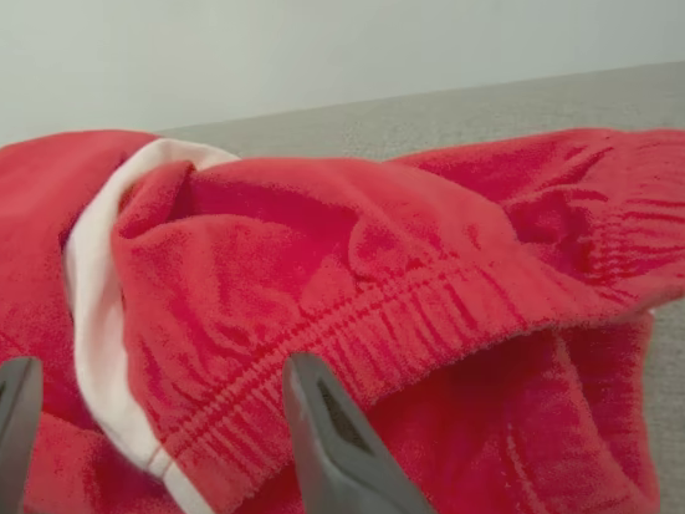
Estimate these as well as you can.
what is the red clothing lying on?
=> it's lying on a grey, fabric-looking surface.
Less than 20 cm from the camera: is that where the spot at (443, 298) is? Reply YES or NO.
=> YES.
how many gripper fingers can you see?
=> there are two gripper fingers, one at the left edge and one near the bottom middle.
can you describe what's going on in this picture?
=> a crumpled red garment with a white stripe and gathered, stitched edges lies on a grey surface, with a pale wall behind it. two dark grey gripper fingers reach in from the bottom of the view, close to the fabric.
